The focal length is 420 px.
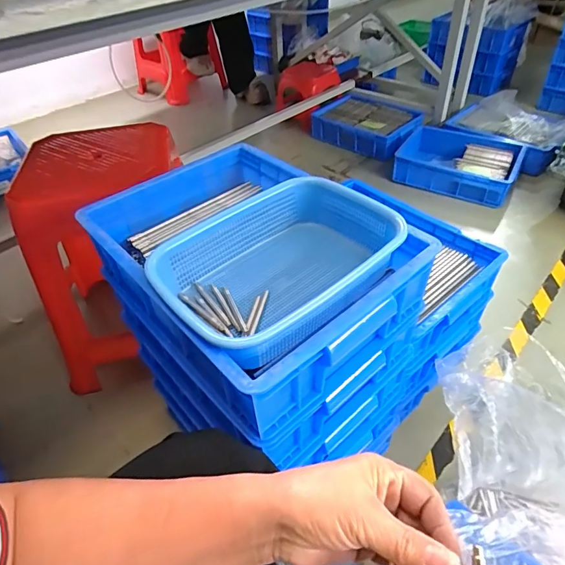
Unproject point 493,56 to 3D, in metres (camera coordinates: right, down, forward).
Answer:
(1.058, -1.134, 2.082)

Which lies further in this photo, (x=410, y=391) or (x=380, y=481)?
(x=410, y=391)

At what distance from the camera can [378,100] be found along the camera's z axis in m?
1.941

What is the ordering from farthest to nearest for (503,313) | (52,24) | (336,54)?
1. (336,54)
2. (503,313)
3. (52,24)

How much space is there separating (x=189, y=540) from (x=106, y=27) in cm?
66.2

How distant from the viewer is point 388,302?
478 millimetres

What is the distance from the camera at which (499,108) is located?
169.2 centimetres

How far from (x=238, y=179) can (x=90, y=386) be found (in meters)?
0.582

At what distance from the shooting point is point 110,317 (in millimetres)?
1238

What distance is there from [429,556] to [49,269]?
0.745 metres

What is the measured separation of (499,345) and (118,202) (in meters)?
0.839

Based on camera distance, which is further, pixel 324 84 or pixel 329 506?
pixel 324 84

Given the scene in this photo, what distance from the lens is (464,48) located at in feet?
5.613

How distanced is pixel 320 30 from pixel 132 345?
2.105 metres

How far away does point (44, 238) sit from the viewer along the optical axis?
724 millimetres

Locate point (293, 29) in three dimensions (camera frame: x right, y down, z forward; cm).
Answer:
(6.1, -134.5, 221.1)

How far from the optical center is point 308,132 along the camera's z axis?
6.106ft

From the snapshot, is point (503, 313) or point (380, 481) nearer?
point (380, 481)

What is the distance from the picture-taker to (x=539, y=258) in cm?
122.8

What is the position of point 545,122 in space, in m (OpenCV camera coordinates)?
(1.007, -0.614, 1.592)

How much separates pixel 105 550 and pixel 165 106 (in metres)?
2.124

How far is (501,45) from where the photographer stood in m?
2.023

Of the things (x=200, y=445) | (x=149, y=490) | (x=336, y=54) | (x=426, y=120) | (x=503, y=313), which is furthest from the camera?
(x=336, y=54)
